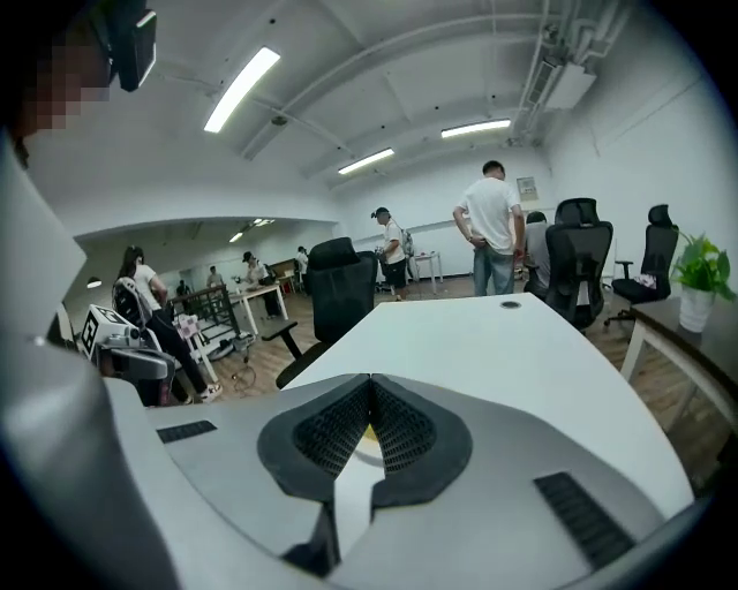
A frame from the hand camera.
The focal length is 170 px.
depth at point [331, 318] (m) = 1.12
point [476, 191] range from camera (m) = 1.20
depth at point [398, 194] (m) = 4.25
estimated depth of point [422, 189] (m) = 3.94
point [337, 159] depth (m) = 3.50
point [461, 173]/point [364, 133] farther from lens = point [461, 173]
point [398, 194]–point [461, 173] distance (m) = 1.66
